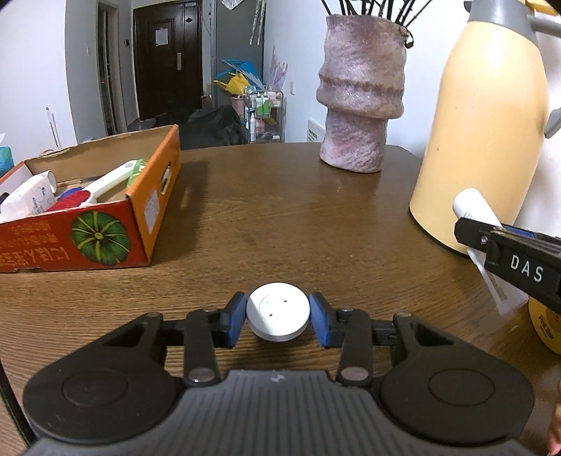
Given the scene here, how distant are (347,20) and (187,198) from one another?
0.324 meters

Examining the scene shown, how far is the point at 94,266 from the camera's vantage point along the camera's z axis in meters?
0.203

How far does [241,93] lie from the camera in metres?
2.123

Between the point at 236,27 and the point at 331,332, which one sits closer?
the point at 331,332

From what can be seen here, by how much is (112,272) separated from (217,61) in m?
2.847

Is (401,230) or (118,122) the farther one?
(118,122)

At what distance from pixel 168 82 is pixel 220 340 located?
481.0cm

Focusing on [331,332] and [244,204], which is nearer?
[331,332]

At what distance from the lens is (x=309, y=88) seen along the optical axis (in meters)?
1.278

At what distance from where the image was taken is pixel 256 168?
1.286 feet

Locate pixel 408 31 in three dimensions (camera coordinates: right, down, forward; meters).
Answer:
(0.182, -0.285, 0.253)

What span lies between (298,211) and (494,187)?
22.1cm

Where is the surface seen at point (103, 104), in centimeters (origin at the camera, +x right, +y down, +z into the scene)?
(-232.1, -170.7, 258.5)

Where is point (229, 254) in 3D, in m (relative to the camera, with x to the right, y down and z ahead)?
(-0.046, 0.019, 0.237)

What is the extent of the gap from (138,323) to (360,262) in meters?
0.198

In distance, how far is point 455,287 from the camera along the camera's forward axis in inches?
8.20

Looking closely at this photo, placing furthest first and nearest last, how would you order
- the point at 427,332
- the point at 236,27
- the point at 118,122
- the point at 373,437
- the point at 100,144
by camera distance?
the point at 118,122 → the point at 236,27 → the point at 100,144 → the point at 427,332 → the point at 373,437

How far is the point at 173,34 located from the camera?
124.38 inches

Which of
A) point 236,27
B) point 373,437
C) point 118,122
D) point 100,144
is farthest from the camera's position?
point 118,122

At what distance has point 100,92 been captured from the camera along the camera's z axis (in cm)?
238.6

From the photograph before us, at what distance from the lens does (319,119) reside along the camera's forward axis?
122.0 centimetres

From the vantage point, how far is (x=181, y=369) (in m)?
0.146

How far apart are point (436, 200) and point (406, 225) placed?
4.9 cm
